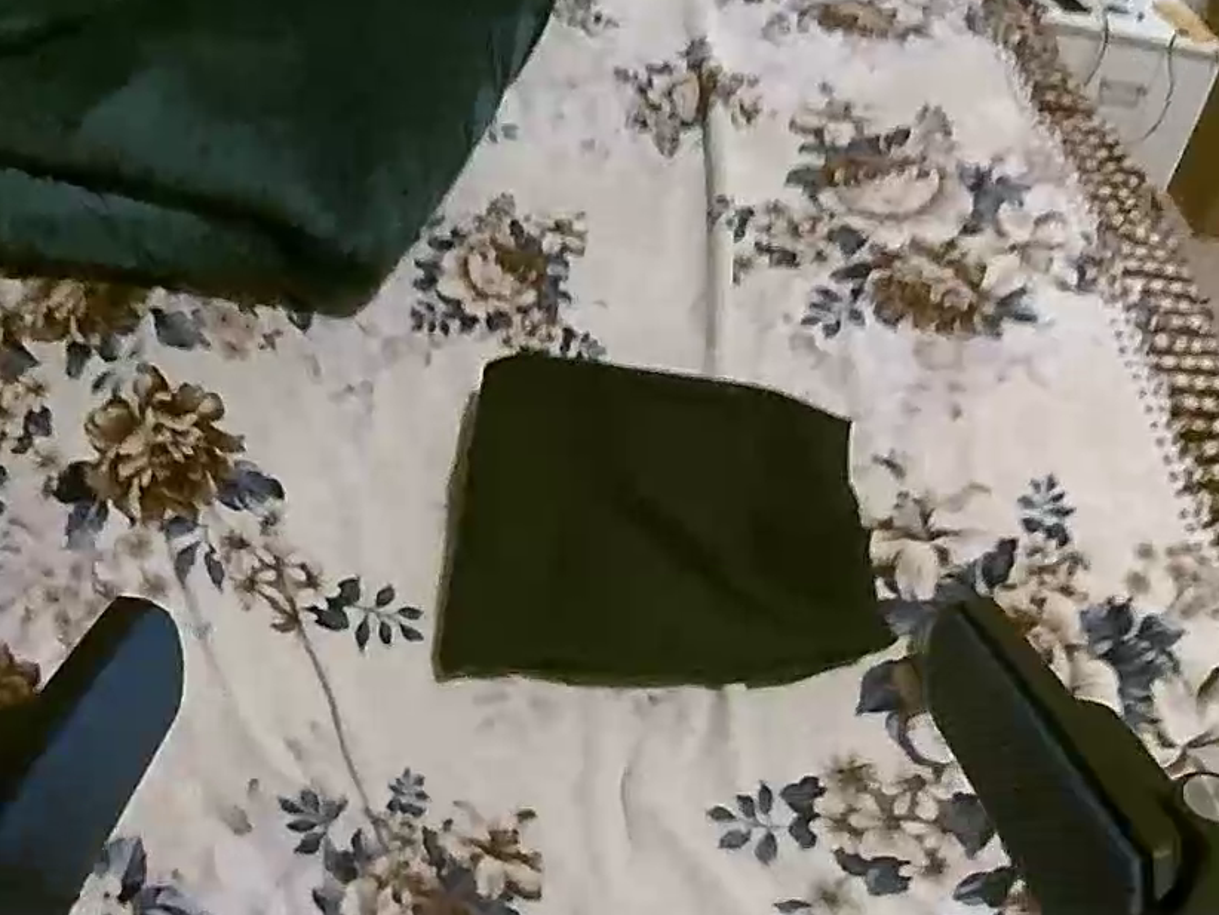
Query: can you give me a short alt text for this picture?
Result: gripper over dark folded cloth
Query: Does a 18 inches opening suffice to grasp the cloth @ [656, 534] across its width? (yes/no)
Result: yes
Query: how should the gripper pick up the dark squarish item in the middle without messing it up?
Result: pinch it gently through all the layers at one edge and lift slowly so it doesn't unfold.
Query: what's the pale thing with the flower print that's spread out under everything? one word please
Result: fabric
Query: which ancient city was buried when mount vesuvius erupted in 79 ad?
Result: pompeii, along with herculaneum
